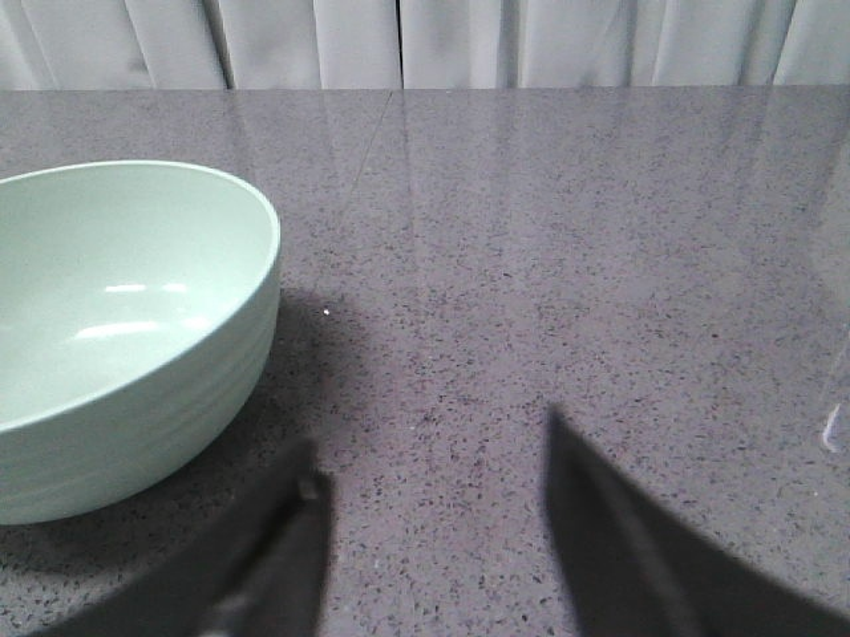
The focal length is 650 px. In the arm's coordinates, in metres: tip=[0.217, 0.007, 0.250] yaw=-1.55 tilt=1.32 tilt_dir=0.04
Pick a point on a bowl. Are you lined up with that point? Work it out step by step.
Bowl: pixel (126, 320)
Going straight down, the gripper lands: below the picture
Gap right in the picture ≈ -0.177 m
Gap up in the picture ≈ 0.216 m
Picture right, in the arm's axes = (cos(yaw), sin(yaw)) = (cos(-1.55), sin(-1.55)) = (0.021, -1.000)
Picture up, in the arm's axes = (-sin(yaw), cos(yaw)) = (1.000, 0.021)
Move = gap right × picture right + gap up × picture up = -0.177 × (0.021, -1.000) + 0.216 × (1.000, 0.021) = (0.212, 0.182) m
New position = tip + move = (0.217, 0.007) + (0.212, 0.182) = (0.429, 0.189) m
Distance to move = √(0.212² + 0.182²) = 0.279 m
Lined up (within 0.02 m)? 0.279 ≥ 0.02, so no
